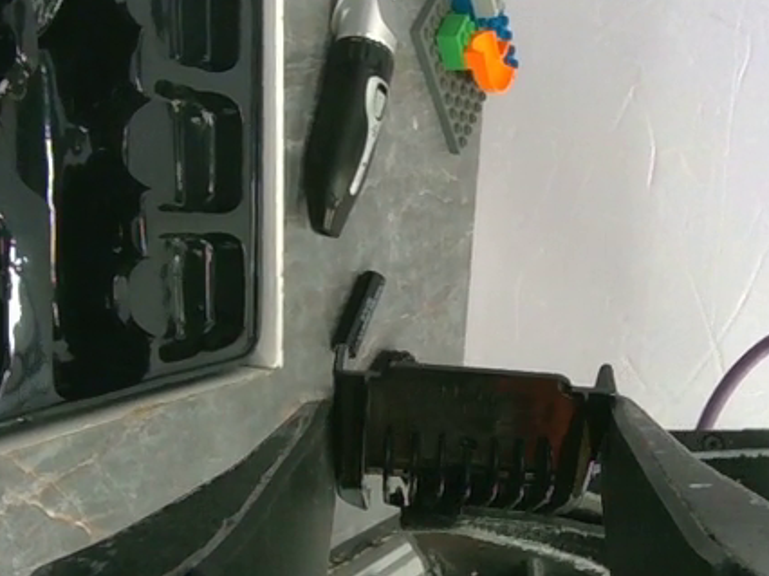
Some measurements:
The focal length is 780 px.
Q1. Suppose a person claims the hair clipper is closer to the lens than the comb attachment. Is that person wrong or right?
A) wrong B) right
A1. A)

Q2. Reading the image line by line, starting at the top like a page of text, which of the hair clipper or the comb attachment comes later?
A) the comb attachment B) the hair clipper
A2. A)

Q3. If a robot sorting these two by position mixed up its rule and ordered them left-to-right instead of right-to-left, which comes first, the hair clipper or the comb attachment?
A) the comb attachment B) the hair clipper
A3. B)

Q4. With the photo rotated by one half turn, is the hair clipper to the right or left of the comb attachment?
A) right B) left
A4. A)

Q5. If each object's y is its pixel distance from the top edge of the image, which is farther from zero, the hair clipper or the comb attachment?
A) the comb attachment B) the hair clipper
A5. A)

